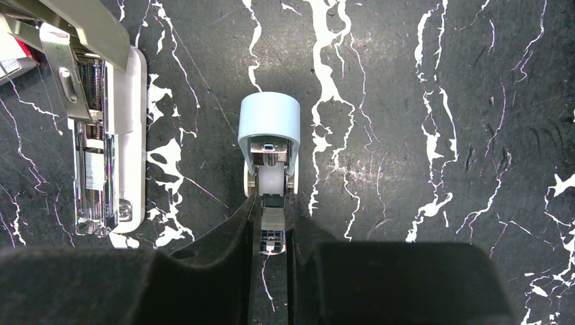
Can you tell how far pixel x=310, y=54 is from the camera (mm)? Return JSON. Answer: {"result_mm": 156}
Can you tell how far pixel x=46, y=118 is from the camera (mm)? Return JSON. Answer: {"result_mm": 162}
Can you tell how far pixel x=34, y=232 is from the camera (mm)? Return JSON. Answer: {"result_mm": 180}
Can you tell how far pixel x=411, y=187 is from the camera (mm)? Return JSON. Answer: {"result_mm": 177}
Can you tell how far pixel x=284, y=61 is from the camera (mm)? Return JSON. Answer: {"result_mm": 157}
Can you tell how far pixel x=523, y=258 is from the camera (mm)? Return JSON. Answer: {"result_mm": 191}
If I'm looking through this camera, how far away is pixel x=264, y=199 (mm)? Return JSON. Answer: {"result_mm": 158}
